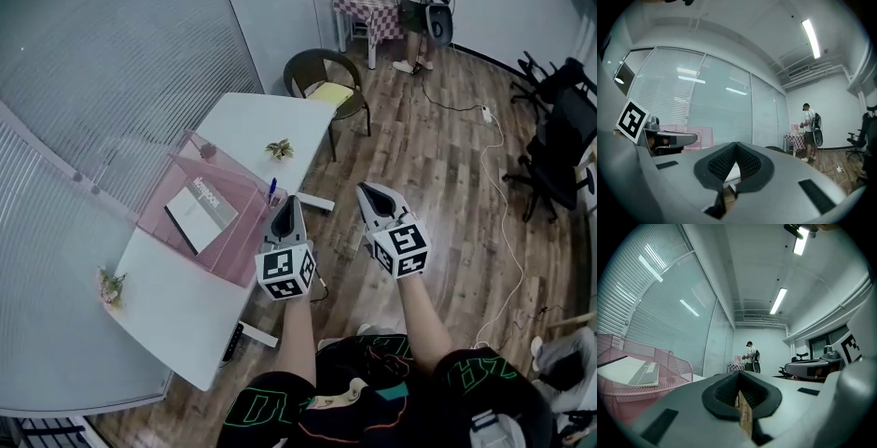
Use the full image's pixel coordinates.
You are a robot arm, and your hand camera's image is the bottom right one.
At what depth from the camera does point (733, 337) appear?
354.2 centimetres

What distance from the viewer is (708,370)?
1197 millimetres

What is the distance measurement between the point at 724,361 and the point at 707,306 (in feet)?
5.64

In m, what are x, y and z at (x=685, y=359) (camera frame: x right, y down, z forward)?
(-0.677, 0.280, 0.693)

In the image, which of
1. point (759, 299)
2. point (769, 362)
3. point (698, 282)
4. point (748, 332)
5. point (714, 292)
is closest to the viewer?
point (698, 282)

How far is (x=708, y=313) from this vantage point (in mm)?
1183

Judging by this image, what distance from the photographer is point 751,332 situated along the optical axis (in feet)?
11.98

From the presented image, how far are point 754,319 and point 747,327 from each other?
2.175 feet

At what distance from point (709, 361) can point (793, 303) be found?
387.9 cm

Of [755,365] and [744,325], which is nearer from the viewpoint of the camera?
[755,365]

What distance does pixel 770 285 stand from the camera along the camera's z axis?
187.2cm

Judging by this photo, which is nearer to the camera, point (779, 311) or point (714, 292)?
point (714, 292)

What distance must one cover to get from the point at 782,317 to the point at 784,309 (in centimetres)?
54.7

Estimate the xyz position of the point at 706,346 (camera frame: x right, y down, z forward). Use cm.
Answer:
(-59.2, 17.1, 115.3)

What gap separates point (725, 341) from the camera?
227.7 centimetres

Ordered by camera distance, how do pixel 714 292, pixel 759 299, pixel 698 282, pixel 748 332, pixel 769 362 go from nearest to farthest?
1. pixel 698 282
2. pixel 714 292
3. pixel 759 299
4. pixel 769 362
5. pixel 748 332

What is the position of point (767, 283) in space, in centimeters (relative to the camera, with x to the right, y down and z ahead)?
(102.8, -189.2, 183.1)

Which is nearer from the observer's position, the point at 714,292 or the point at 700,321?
the point at 700,321

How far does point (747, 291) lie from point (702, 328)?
7.443 feet

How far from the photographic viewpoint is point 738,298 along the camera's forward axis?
273.7 centimetres

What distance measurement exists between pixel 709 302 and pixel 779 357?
3.75 metres

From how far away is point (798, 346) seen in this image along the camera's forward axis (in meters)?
2.64

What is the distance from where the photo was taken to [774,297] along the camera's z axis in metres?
2.35
